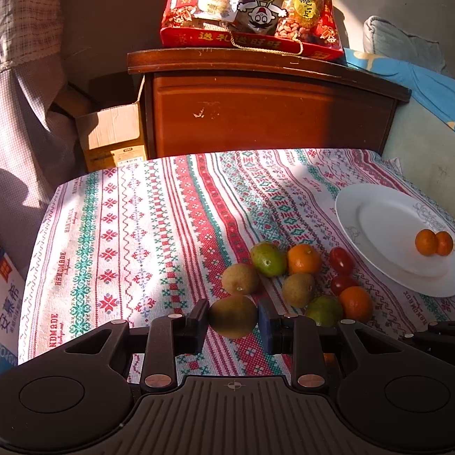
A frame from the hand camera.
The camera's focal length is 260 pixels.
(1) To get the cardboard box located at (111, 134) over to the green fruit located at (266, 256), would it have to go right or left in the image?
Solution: Right
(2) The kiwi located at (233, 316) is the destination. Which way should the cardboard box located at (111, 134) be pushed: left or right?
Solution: Right
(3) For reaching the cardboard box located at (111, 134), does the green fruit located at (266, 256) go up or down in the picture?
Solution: Up
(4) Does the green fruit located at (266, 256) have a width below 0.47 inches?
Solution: No
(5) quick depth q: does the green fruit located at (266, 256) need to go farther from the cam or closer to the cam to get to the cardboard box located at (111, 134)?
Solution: Farther
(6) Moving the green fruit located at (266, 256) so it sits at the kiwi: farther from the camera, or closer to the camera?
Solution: Closer
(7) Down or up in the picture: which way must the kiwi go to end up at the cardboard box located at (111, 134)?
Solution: Up
